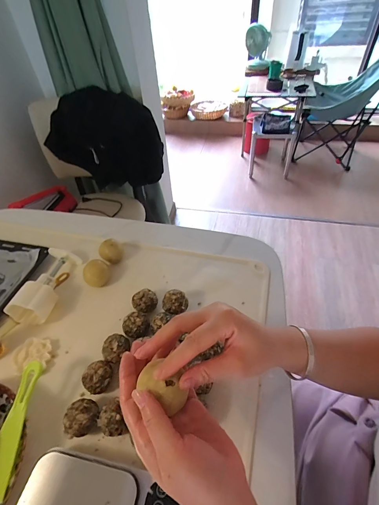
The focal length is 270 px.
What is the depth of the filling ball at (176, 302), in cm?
45.6
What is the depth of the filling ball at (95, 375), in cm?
37.9
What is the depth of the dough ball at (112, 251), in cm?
55.2
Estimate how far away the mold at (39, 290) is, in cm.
49.5
